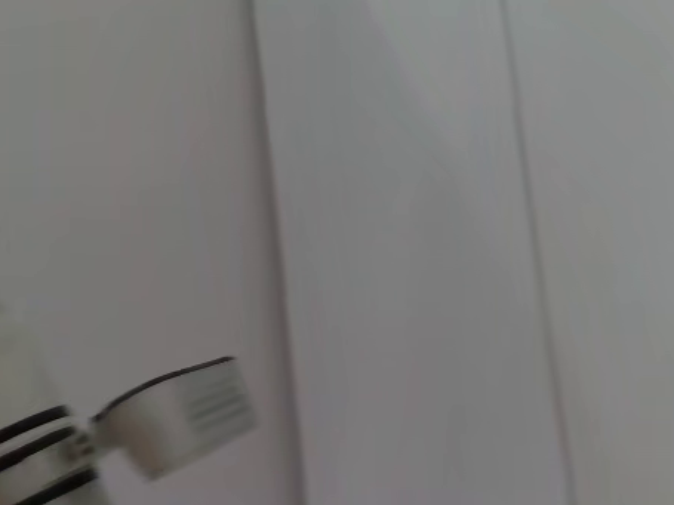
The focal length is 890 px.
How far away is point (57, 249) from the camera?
33.63 inches

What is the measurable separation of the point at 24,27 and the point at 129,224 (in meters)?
0.203

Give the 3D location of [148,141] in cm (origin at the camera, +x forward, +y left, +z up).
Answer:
(90.1, 18.5, 10.9)

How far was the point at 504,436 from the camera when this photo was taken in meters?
0.630

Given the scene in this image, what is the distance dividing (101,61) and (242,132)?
0.149 m

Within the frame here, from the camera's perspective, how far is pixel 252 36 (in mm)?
929

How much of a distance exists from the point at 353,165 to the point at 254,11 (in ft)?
0.750

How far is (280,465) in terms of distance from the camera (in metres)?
0.943

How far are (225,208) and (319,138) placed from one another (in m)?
0.171

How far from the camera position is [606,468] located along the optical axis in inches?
21.66

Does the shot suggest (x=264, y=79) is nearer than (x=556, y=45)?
No

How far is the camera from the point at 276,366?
3.103 ft

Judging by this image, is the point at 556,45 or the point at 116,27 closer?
the point at 556,45

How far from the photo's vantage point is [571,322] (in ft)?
1.849

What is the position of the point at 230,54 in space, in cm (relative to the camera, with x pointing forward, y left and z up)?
(92.9, 10.8, 20.2)

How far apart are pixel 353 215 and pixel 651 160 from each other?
314 millimetres

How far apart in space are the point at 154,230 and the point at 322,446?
269 millimetres

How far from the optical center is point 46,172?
2.812 feet

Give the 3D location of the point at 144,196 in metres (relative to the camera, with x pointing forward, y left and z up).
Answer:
(0.897, 0.189, 0.055)

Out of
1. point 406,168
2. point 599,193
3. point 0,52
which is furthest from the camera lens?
point 0,52

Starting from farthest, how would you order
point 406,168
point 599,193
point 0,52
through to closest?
point 0,52
point 406,168
point 599,193

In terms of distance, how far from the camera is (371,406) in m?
0.777

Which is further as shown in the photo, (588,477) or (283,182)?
(283,182)
